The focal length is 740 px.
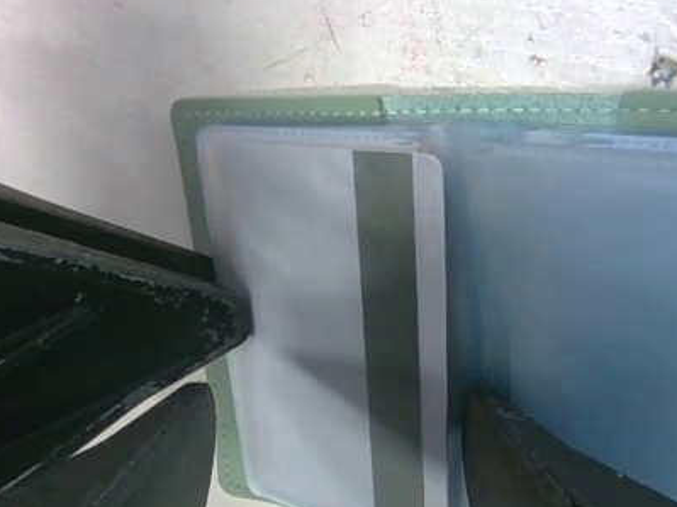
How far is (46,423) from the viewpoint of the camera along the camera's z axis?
5.73 inches

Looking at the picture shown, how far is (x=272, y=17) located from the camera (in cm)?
15.2

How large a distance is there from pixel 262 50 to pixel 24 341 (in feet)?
0.246

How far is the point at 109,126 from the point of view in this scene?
0.626 ft

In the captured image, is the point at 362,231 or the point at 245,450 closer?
the point at 362,231

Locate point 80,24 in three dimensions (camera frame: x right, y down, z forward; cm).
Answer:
(-6.3, -5.6, 18.6)

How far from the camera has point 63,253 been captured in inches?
5.42

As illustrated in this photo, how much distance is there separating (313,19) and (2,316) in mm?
81

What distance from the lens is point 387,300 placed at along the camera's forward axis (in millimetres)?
146

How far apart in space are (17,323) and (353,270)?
2.53 inches

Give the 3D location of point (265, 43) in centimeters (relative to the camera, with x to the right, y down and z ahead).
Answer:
(-1.5, -4.3, 15.5)

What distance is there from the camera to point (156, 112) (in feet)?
0.589

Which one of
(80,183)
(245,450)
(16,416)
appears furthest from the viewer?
(80,183)

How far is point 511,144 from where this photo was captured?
12.5 cm

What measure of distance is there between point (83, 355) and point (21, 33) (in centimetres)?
10.2

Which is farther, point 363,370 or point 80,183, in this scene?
point 80,183

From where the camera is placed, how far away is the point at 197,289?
15.6cm

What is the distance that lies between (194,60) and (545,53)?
8.1cm

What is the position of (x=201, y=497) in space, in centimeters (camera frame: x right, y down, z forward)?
(-2.5, 4.5, 13.3)

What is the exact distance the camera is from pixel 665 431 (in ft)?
0.402

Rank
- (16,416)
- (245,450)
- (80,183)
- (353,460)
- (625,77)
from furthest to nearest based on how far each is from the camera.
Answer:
(80,183) > (245,450) > (353,460) > (16,416) > (625,77)

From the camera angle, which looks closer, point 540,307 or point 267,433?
point 540,307
